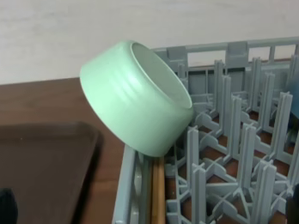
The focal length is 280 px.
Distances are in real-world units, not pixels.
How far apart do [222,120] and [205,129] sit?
30 mm

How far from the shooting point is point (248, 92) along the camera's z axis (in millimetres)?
441

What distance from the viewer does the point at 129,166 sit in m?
0.210

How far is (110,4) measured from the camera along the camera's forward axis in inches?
21.28

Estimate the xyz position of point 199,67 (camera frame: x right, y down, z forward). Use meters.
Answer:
(0.080, -0.071, 0.444)

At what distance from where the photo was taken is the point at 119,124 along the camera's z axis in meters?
0.216

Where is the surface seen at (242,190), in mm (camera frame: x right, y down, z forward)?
(96, 81, 289)

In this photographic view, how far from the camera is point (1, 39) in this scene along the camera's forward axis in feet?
1.890

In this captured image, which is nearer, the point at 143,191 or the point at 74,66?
the point at 143,191

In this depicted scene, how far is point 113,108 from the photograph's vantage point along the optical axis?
0.213 metres

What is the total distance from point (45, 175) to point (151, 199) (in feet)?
0.513

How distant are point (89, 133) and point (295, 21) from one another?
18.11 inches

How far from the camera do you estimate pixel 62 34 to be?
1.873ft

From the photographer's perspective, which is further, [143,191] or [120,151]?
[120,151]

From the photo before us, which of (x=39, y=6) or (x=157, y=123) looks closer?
(x=157, y=123)

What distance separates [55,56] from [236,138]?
43.0 centimetres

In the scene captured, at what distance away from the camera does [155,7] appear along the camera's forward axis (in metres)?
0.542

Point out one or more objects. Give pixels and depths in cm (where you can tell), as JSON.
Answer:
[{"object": "green bowl", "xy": [137, 96], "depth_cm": 21.0}, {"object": "chopstick", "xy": [157, 212], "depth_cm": 25.9}, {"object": "rack", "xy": [236, 169]}]
